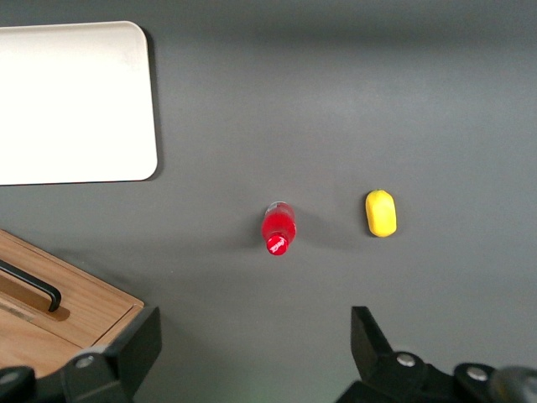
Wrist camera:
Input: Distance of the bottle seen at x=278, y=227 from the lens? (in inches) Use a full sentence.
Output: In this image, the depth of the bottle seen at x=278, y=227 is roughly 17.2 in.
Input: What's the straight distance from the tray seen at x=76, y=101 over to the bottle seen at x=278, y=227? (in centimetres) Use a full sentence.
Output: The distance of the tray seen at x=76, y=101 from the bottle seen at x=278, y=227 is about 43.5 cm.
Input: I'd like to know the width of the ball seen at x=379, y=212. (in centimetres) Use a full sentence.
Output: The true width of the ball seen at x=379, y=212 is 4.9 cm.
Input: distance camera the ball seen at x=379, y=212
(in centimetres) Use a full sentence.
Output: The ball seen at x=379, y=212 appears at a camera distance of 53.9 cm.
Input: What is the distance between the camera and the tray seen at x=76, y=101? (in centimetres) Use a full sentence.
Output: From the viewpoint of this photo, the tray seen at x=76, y=101 is 56.7 cm away.
